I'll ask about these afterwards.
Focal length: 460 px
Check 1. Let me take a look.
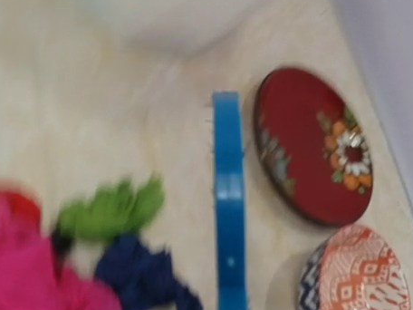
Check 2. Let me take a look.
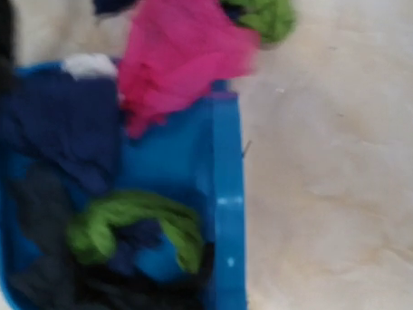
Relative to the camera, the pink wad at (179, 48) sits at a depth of 185 mm.
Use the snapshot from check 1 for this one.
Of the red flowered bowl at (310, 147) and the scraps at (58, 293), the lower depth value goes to the scraps.
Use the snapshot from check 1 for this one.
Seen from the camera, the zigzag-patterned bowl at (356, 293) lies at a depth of 383 mm.
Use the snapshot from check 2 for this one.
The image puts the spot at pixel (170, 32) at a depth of 185 mm.
